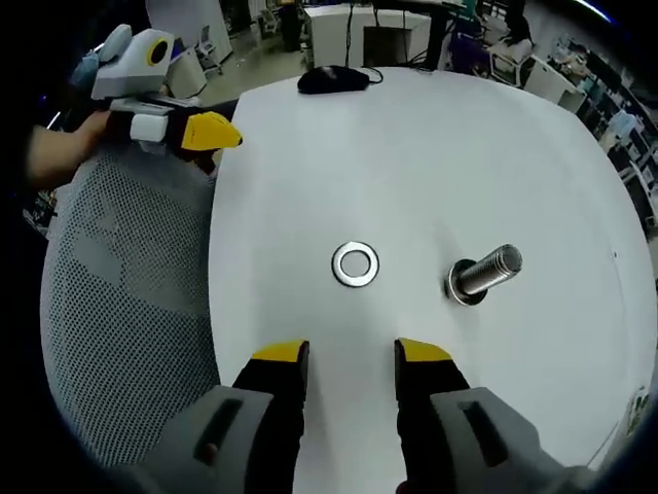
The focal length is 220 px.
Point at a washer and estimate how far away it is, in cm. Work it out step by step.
Position in the image: (355, 282)
Edges: (332, 264), (378, 264)
Size in pixels = 378 − 332 = 46 px
Actual size ≈ 3.6 cm
Depth = focal length × actual size ÷ size in pixels = 220 × 3.6 ÷ 46 = 17.2 cm
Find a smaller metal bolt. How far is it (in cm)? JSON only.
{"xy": [469, 280], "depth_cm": 13.0}
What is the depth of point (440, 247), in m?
0.171
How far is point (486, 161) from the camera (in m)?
0.212
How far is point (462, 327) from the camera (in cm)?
14.4
